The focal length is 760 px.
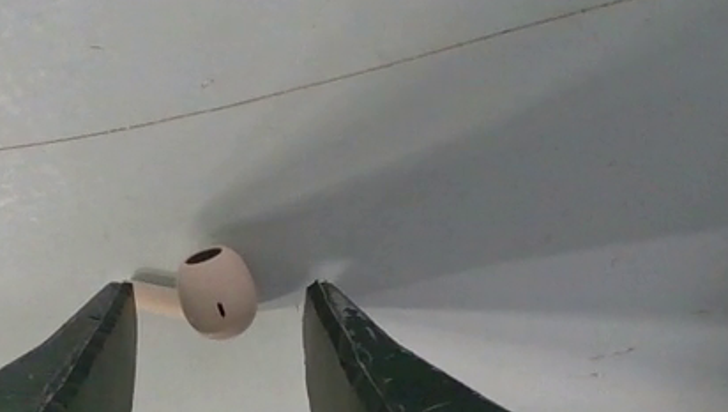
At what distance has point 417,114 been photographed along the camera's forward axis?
0.132 m

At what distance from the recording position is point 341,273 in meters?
0.151

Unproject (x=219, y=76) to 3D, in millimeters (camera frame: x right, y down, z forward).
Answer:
(-25, -23, 132)

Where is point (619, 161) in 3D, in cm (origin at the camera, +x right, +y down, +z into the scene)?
(4.0, -0.7, 13.3)

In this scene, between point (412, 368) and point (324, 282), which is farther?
point (324, 282)

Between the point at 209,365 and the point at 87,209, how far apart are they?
4.6 centimetres

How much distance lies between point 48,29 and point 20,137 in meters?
0.025

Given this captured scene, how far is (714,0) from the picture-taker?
11.8 centimetres

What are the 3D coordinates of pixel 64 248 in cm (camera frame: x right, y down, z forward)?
(-6.4, 0.9, 15.6)

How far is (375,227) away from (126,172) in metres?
0.049

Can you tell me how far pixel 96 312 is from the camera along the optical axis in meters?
0.116

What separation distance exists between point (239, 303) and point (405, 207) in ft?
0.122

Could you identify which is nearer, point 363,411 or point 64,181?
point 363,411

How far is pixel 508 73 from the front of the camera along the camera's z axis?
12.7 centimetres

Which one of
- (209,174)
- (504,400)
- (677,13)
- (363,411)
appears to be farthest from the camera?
(504,400)

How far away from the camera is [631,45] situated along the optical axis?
0.402ft

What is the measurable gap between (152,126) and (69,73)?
0.018 metres

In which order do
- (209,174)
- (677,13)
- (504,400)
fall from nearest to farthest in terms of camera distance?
(677,13), (209,174), (504,400)

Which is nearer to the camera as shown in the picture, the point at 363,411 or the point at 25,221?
the point at 363,411

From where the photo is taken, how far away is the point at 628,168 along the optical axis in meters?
0.133

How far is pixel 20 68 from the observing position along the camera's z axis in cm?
13.4

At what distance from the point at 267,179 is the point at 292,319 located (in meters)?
0.033

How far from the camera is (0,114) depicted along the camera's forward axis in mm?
140
